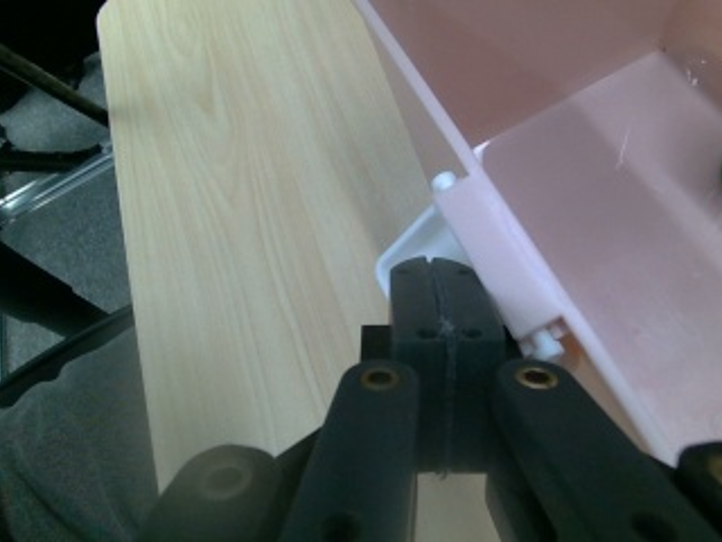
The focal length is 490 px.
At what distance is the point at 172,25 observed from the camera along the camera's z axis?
14.19 inches

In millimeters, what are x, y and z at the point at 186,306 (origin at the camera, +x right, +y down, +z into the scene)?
(-92, 18, 264)

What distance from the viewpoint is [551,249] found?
20.8 centimetres

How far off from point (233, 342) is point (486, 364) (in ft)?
0.616

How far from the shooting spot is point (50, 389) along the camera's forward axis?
1.134ft

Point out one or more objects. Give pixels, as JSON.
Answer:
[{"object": "box wall", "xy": [590, 326]}, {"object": "white latch", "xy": [411, 249]}]

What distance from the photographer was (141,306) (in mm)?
274

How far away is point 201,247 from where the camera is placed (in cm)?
27.5

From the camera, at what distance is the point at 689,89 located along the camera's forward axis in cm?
21.5

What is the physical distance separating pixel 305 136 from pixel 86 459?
0.240 metres

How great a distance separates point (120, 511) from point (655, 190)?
13.15 inches

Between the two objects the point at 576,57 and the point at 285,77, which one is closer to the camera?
the point at 576,57

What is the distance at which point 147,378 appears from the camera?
0.834 feet

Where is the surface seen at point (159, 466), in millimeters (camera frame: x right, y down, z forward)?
(-94, 91, 233)

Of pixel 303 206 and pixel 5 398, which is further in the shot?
pixel 5 398

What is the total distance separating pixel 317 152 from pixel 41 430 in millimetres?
255

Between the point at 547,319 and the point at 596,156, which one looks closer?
the point at 547,319

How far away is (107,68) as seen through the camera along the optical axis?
367 millimetres
